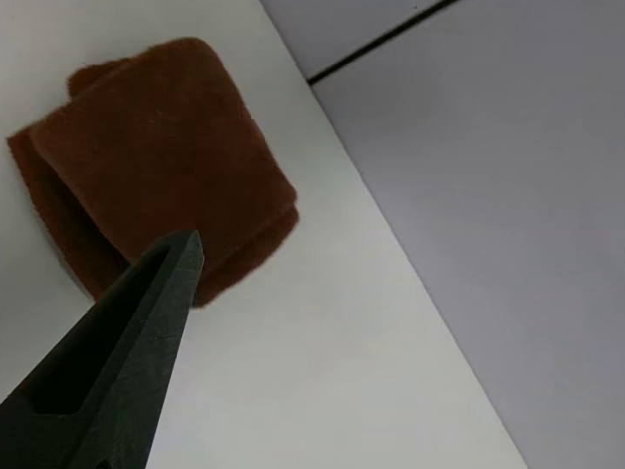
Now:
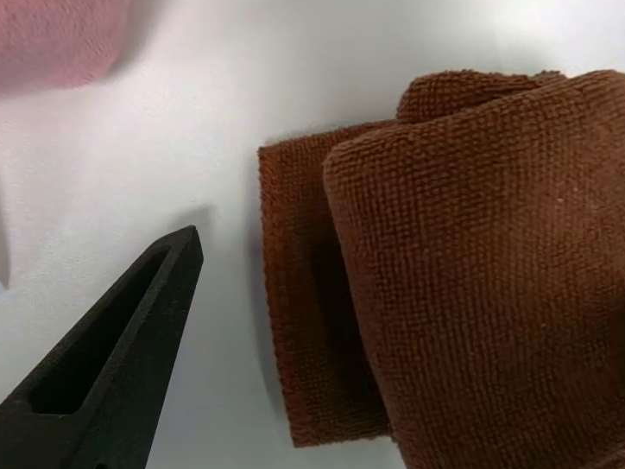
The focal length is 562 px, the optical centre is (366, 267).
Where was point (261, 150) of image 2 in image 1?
[8, 139]
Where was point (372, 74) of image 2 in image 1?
[69, 73]
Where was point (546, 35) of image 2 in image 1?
[184, 14]
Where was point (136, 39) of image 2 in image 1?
out of view
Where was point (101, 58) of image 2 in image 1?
out of view
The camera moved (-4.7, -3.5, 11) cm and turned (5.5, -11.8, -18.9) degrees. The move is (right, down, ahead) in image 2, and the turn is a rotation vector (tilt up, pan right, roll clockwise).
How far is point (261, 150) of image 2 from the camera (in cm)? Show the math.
Match in image 1: (8, 139)
Lens distortion: small
Corrected for the turn = (8, 139) rotated by (-5.5, 11.8, 18.9) degrees = (202, 124)
Disparity in x = 202 - 261 = -59 px
Pixels from centre = 202 - 366 = -164 px
Depth = (focal length * move right - pixels from centre * move ahead) / disparity = (562 * (-4.7) - (-164) * 11) / (-59) = (-2641.4 - (-1804)) / (-59) = -837.4 / (-59) = 14.2 cm
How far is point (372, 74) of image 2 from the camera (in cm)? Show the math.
Match in image 1: (69, 73)
Lens distortion: small
Corrected for the turn = (69, 73) rotated by (-5.5, 11.8, 18.9) degrees = (270, 83)
Disparity in x = 270 - 372 = -102 px
Pixels from centre = 270 - 366 = -96 px
Depth = (focal length * move right - pixels from centre * move ahead) / disparity = (562 * (-4.7) - (-96) * 11) / (-102) = (-2641.4 - (-1056)) / (-102) = -1585.4 / (-102) = 15.5 cm
